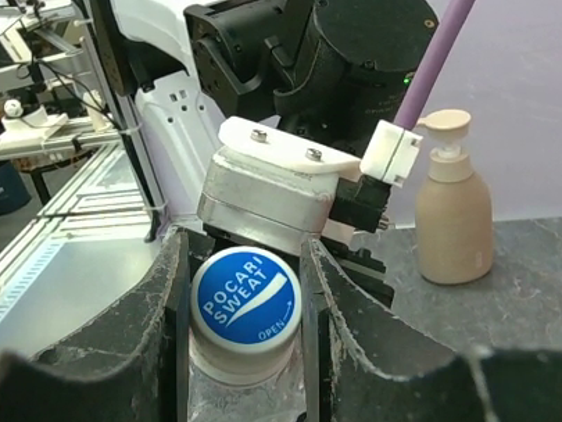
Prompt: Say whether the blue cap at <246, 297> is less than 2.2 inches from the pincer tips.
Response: Yes.

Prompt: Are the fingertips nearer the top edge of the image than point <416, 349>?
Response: Yes.

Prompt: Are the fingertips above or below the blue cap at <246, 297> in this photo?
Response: Above.

